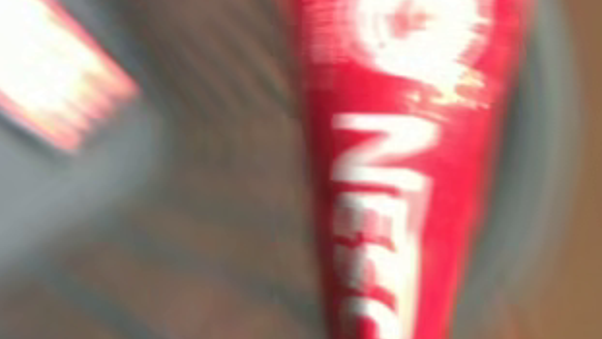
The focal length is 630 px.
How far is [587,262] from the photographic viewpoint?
0.54 m

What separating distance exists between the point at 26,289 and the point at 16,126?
0.10 metres

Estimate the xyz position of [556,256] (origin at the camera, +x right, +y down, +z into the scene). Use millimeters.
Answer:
(244, 82, 568)

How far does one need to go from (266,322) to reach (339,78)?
405 mm

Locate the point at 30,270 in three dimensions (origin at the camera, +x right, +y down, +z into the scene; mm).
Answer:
(-152, 58, 379)

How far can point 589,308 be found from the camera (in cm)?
56.1

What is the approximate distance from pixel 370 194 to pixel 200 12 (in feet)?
1.04

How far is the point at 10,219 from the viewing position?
0.35 m

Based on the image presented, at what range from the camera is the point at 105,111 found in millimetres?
372

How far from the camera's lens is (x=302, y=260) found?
1.604 ft

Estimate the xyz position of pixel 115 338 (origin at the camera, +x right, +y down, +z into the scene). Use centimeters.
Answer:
(-11.5, 10.6, 40.9)

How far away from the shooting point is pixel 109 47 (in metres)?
0.37

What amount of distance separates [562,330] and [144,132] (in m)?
0.45

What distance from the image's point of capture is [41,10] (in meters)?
0.35

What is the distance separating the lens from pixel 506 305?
0.63 m

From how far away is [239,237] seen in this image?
1.502 feet

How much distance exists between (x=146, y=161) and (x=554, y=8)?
32.3cm
